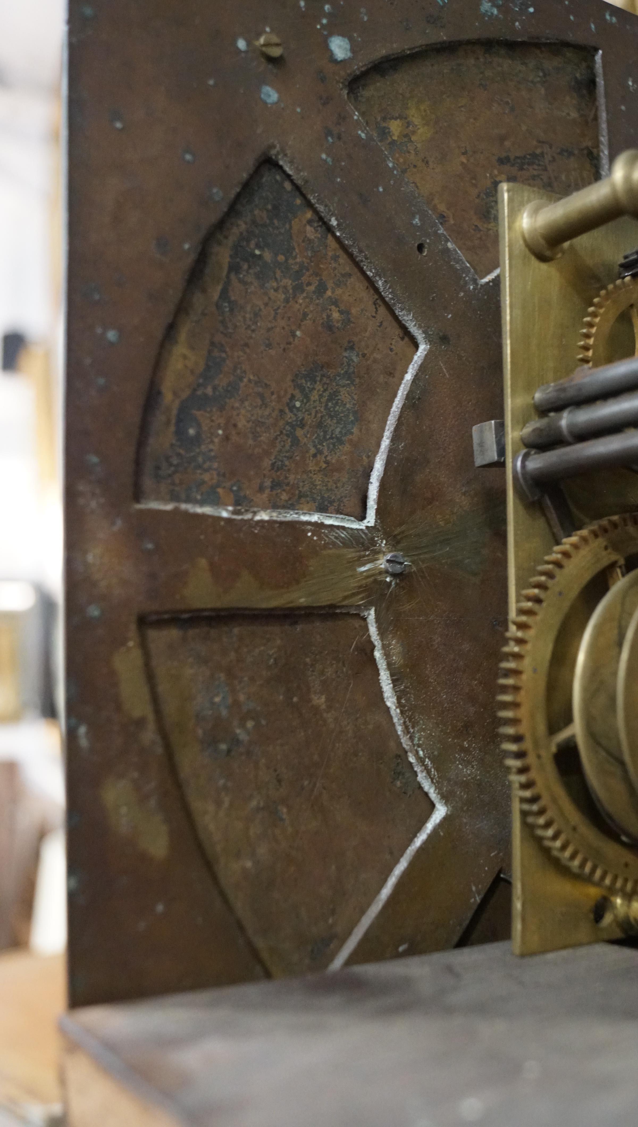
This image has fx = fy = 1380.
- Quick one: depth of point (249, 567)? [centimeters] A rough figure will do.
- Roughly 32 cm from the viewpoint.
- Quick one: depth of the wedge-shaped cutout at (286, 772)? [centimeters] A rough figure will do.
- Roughly 32 cm from the viewpoint.
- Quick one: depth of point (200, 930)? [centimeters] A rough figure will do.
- Roughly 30 cm from the viewpoint.
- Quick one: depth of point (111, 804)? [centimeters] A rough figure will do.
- Roughly 30 cm from the viewpoint.
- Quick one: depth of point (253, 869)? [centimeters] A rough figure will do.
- Roughly 31 cm from the viewpoint.
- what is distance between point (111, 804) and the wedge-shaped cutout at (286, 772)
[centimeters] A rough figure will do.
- It comes to 4 cm.
